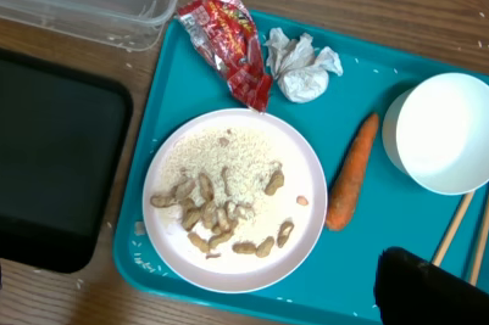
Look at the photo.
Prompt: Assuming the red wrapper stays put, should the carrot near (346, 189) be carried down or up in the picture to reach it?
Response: up

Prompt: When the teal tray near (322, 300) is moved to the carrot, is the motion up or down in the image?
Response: up

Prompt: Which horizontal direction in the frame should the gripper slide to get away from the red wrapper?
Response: left

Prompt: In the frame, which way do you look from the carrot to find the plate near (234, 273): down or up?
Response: down

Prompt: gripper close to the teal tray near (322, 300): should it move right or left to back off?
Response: left

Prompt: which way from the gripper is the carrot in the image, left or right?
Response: right

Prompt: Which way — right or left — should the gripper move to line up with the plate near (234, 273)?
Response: right

